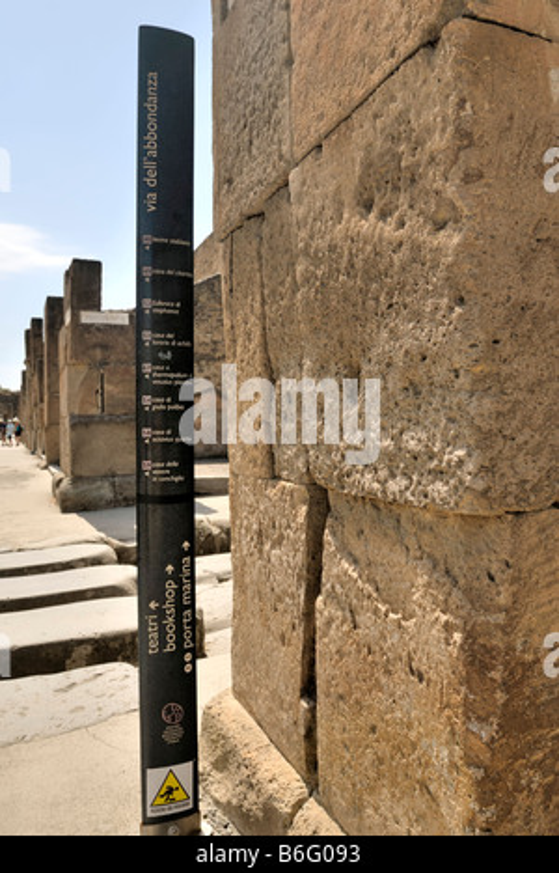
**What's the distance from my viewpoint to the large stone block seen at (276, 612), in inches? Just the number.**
86.8

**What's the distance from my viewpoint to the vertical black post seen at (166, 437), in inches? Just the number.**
77.3

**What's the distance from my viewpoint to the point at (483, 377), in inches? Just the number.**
60.7

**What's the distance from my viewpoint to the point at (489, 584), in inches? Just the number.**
60.8

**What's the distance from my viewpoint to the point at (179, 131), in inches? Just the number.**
77.5

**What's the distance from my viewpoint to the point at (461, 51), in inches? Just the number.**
60.1

